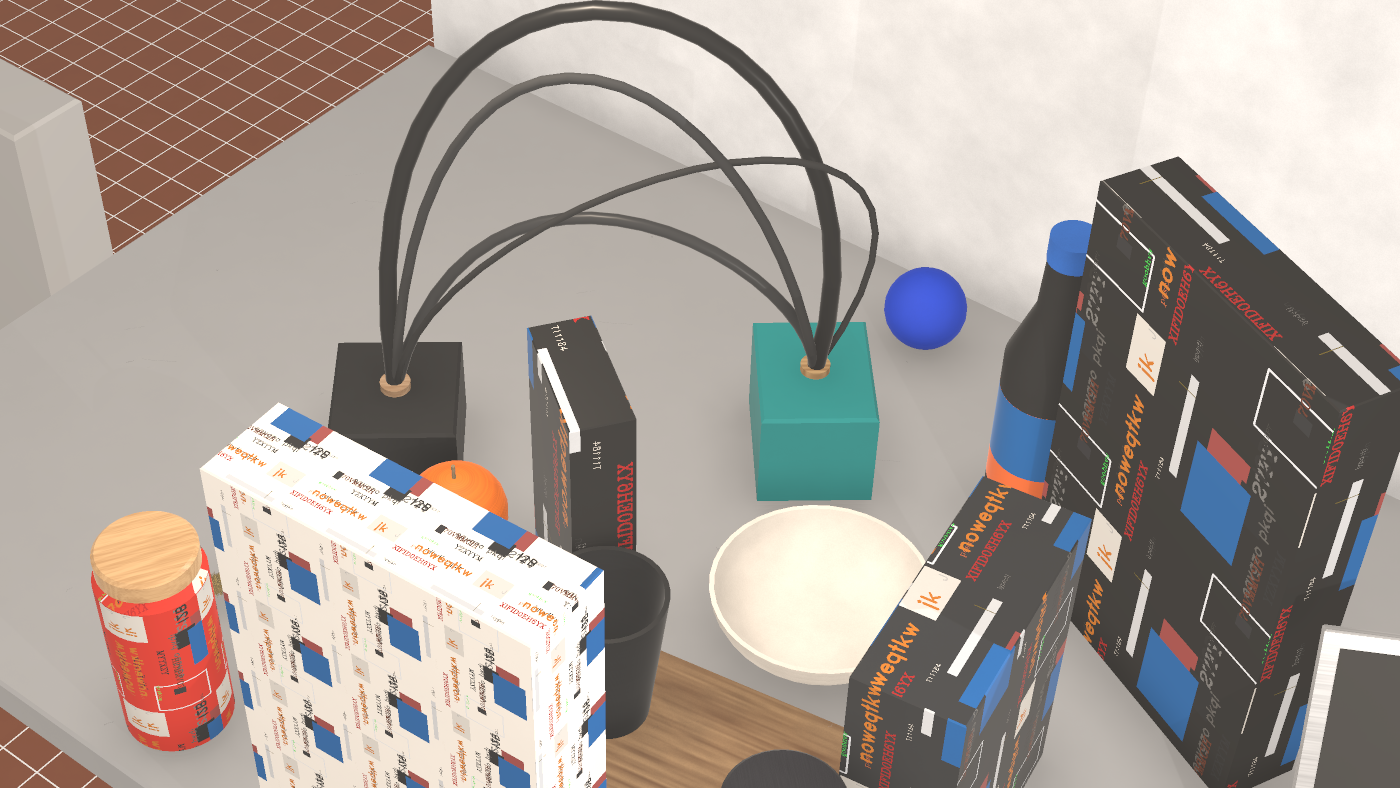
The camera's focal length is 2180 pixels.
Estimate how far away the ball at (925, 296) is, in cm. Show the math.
Real span ≈ 5.6 cm
Edges: (925, 267), (925, 349)
Span in pixels = 349 - 267 = 82 px
Distance = focal length · real span / span in pixels = 2180 · 5.6 / 82 = 148.9 cm
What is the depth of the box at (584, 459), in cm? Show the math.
Real span ≈ 13.0 cm
Edges: (579, 318), (588, 547)
Span in pixels = √((588 - 579)² + (547 - 318)²) = 229 px
Distance = focal length · real span / span in pixels = 2180 · 13.0 / 229 = 123.8 cm
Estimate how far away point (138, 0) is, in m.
3.138
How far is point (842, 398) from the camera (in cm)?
136.9
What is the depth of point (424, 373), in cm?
139.4
